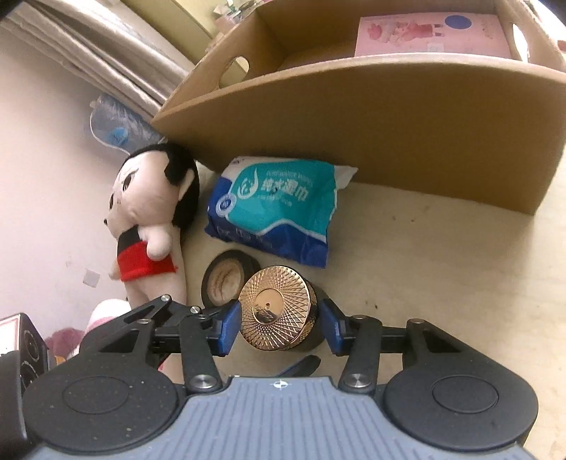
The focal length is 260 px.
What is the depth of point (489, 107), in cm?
7.3
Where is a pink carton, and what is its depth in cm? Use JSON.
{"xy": [415, 32], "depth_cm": 19.0}
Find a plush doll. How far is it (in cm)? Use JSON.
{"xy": [154, 198], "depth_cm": 23.0}
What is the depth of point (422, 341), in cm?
7.0
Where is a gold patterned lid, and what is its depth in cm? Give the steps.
Pixel: (278, 300)
Endpoints: (275, 265), (280, 349)
Size in the image = sqrt((280 - 275)^2 + (349 - 265)^2) = 84 px
Real size: about 4.3 cm
Distance = focal length * real size / size in the image = 260 * 4.3 / 84 = 13.3 cm
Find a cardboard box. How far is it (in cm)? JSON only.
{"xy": [470, 126], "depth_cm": 9.0}
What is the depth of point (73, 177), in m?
0.887
